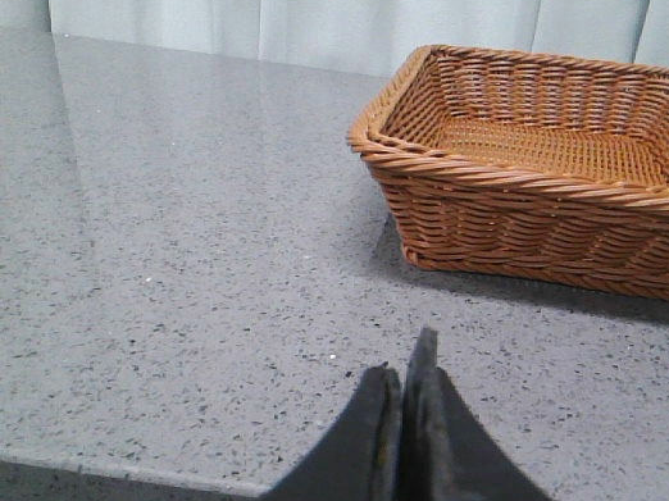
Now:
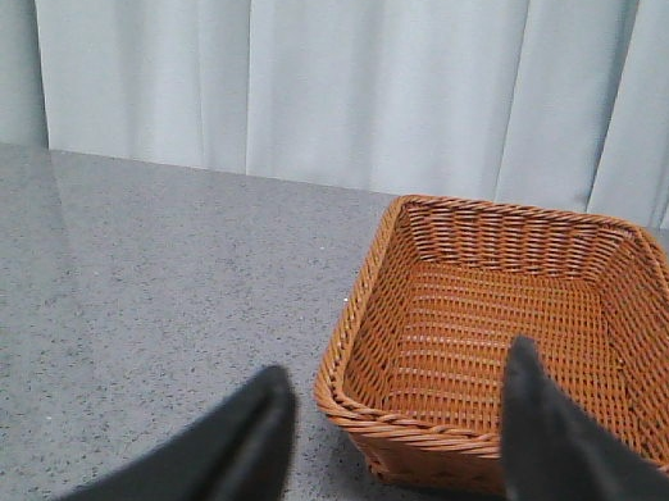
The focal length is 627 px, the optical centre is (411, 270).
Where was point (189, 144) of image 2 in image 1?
[198, 27]
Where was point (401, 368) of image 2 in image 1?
hidden
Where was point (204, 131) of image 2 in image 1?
[215, 11]
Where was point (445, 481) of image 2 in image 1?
[495, 257]
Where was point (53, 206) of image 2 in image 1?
[54, 69]
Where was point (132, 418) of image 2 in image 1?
[136, 209]
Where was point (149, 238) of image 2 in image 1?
[156, 94]
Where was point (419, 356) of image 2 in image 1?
hidden
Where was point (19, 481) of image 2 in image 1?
[5, 246]
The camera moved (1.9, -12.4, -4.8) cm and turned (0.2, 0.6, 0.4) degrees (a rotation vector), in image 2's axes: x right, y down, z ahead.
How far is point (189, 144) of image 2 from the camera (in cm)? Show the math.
In image 1: (198, 27)
Lens distortion: small
With the camera's turn undone = (198, 27) rotated by (-0.2, -0.6, -0.4) degrees = (189, 30)
Disparity in y = 30 − 144 = -114 px
Pixels from centre = 30 − 270 = -240 px
Depth = (focal length × move down − pixels from centre × move ahead) ÷ disparity = (627 × (-12.4) − (-240) × (-4.8)) ÷ (-114) = (-7774.8 − 1152) ÷ (-114) = -8926.8 ÷ (-114) = 78.3 cm
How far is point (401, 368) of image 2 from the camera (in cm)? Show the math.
In image 1: hidden, so can't triangulate
Estimated depth ≈ 44.9 cm
